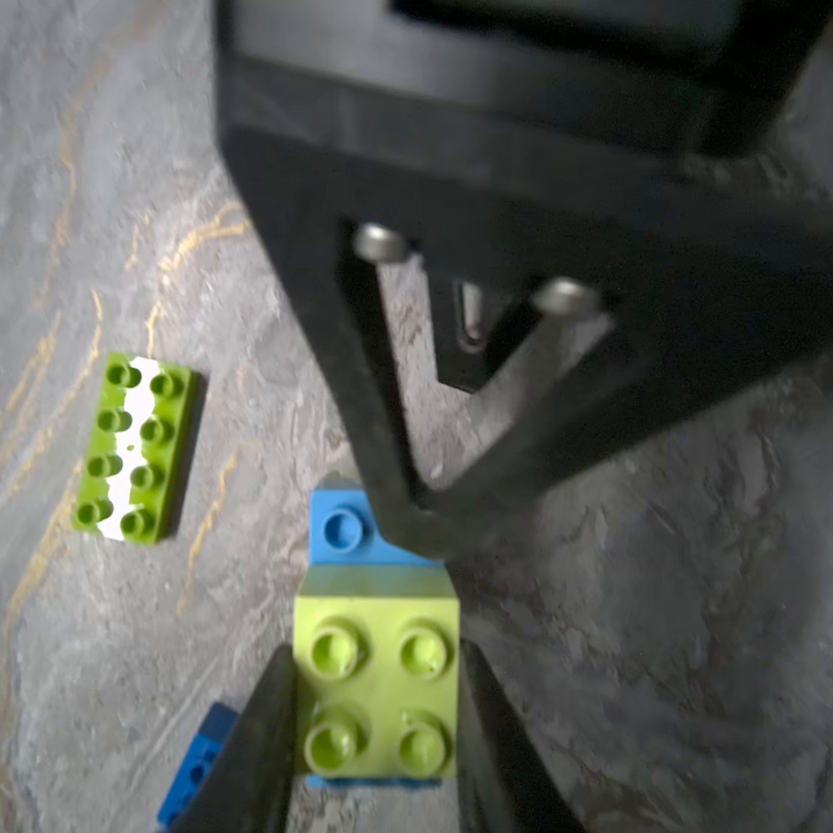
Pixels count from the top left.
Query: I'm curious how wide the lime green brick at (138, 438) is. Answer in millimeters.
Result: 33 mm.
